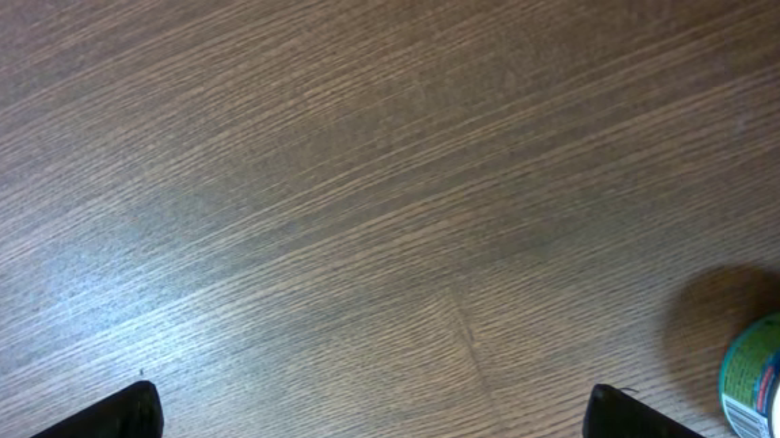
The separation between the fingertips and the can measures 17.8 centimeters.
